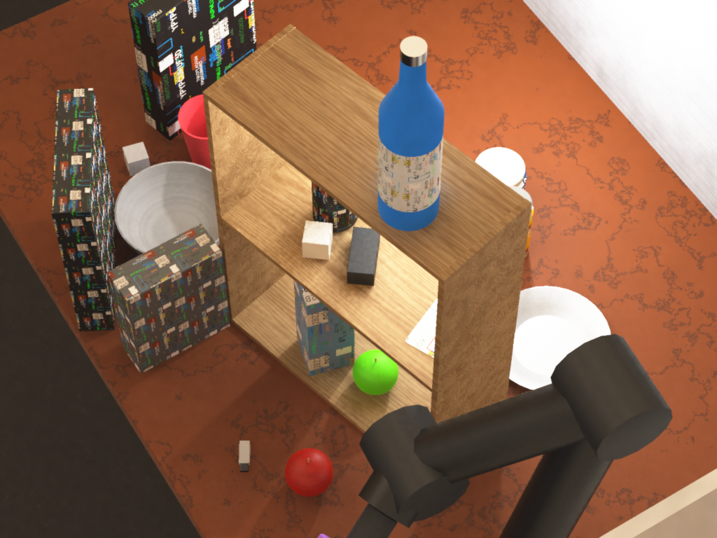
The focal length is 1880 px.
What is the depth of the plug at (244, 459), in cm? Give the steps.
Actual span ~ 4.7 cm
Opposite edges: (244, 440), (244, 471)
Span in pixels = 471 - 440 = 31 px
Distance = focal length * actual span / span in pixels = 1880 * 4.7 / 31 = 285.0 cm
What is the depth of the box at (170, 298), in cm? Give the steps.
Actual span ~ 17.8 cm
Opposite edges: (118, 325), (223, 271)
Span in pixels = sqrt((223 - 118)**2 + (325 - 271)**2) = 118 px
Distance = focal length * actual span / span in pixels = 1880 * 17.8 / 118 = 283.6 cm
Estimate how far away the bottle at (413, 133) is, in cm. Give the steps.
Actual span ~ 7.4 cm
Opposite edges: (378, 132), (442, 134)
Span in pixels = sqrt((442 - 378)**2 + (134 - 132)**2) = 64 px
Distance = focal length * actual span / span in pixels = 1880 * 7.4 / 64 = 217.4 cm
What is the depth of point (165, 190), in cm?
298.5
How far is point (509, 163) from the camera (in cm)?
289.8
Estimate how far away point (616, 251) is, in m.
2.943
